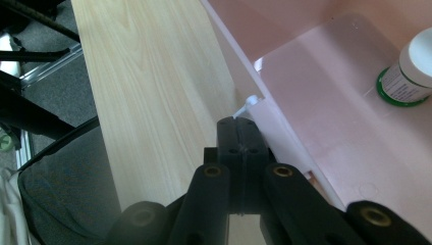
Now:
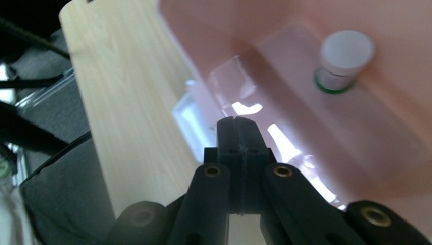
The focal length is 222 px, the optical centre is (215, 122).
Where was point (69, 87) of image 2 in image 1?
[76, 63]
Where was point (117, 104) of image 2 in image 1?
[131, 94]
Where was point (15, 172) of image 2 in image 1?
[19, 147]
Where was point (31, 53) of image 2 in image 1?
[36, 24]
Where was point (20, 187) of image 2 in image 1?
[19, 176]
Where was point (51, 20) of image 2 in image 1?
out of view
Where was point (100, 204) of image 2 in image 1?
[106, 202]
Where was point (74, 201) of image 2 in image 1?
[78, 197]
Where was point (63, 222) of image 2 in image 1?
[65, 218]
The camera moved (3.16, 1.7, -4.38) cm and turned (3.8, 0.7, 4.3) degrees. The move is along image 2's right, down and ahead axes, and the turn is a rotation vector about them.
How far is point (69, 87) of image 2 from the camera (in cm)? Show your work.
Same point in image 1: (76, 63)
Lens distortion: small
With the camera's turn undone = (76, 63) rotated by (-3.8, -0.7, -4.3) degrees = (71, 89)
Shift in x = 71 - 69 = 2 px, too small to triangulate
Depth by eye ≈ 124.3 cm
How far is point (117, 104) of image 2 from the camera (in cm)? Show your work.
Same point in image 1: (131, 94)
Lens distortion: small
With the camera's turn undone = (131, 94) rotated by (-3.8, -0.7, -4.3) degrees = (127, 115)
Shift in y = 115 - 104 = 11 px
Pixels from centre = 115 - 122 = -7 px
Depth = (focal length * move down - pixels from centre * move ahead) / shift = (222 * 1.7 - (-7) * (-4.38)) / 11 = (377.4 - 30.66) / 11 = 346.74 / 11 = 31.5 cm
